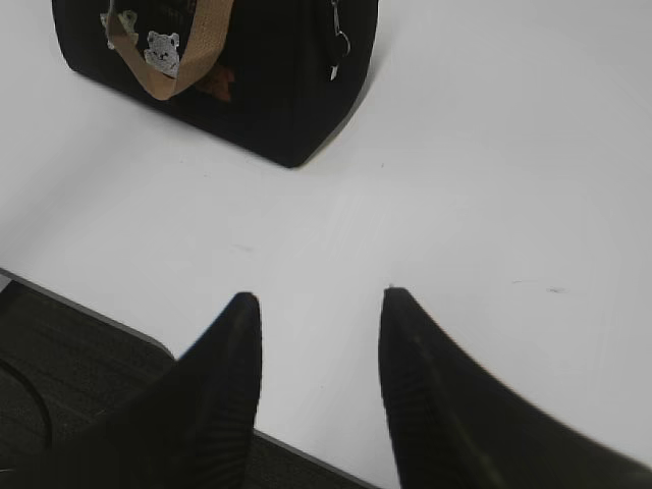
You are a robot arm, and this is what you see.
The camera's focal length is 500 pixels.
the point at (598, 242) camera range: 402 mm
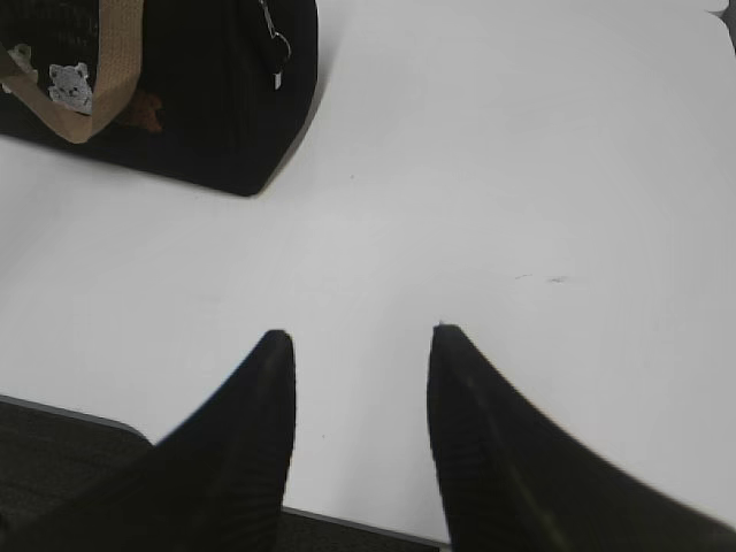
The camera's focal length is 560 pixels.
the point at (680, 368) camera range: 320 mm
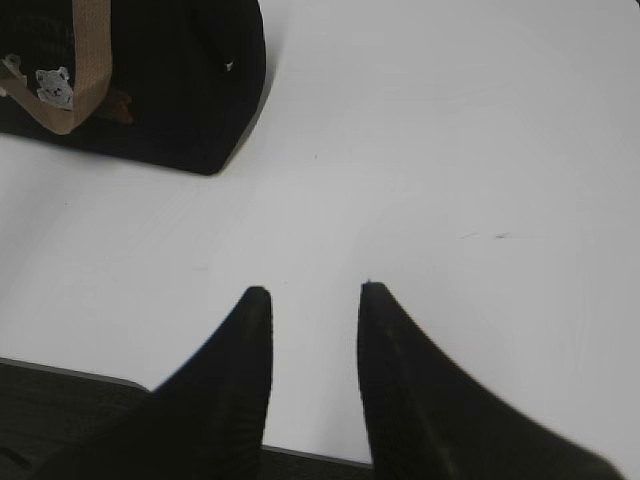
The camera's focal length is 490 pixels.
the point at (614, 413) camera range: 266 mm
